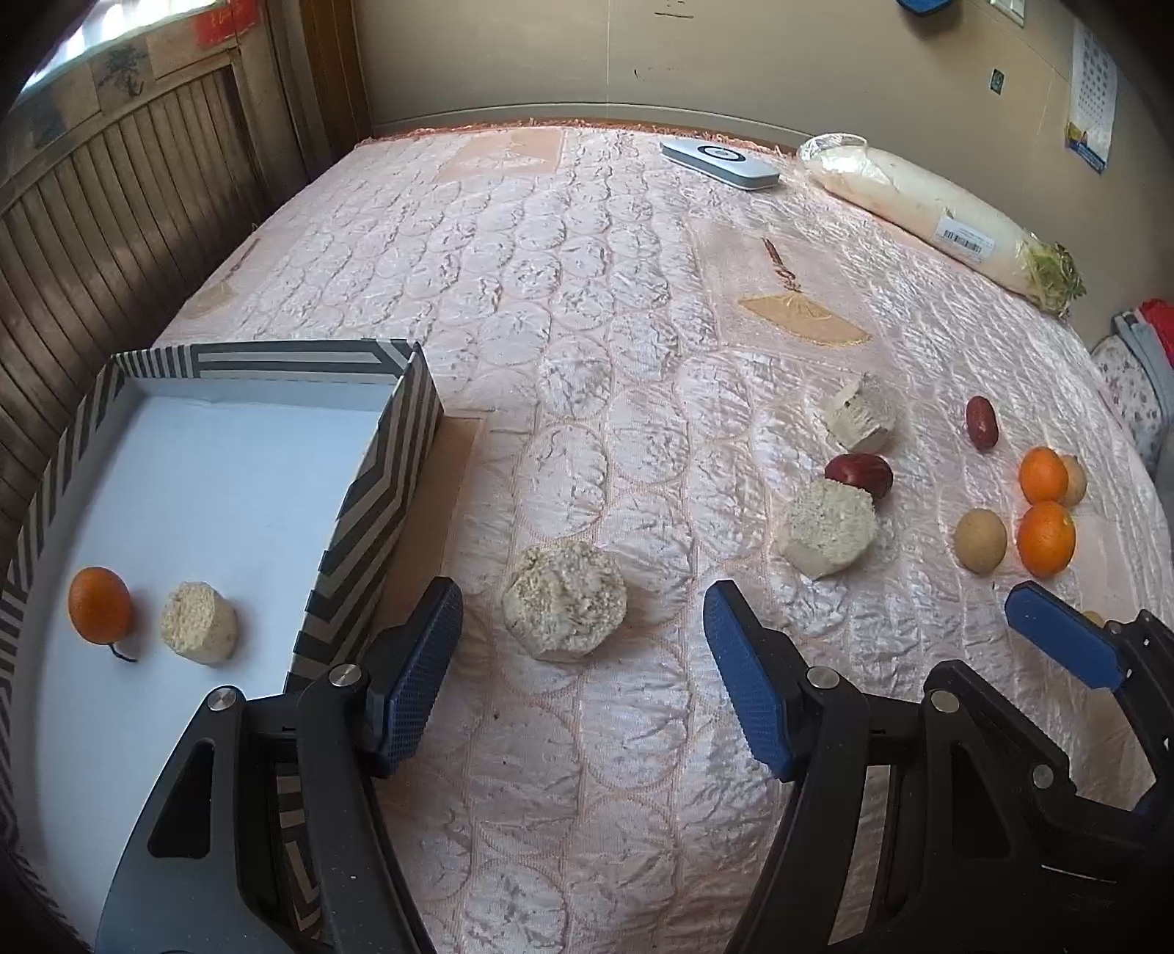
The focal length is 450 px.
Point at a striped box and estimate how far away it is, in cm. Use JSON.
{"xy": [367, 507], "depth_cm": 11.1}
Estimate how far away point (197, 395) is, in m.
0.167
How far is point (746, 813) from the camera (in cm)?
9.4
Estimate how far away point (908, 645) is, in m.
0.117
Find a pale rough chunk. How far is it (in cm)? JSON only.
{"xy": [563, 610], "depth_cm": 10.9}
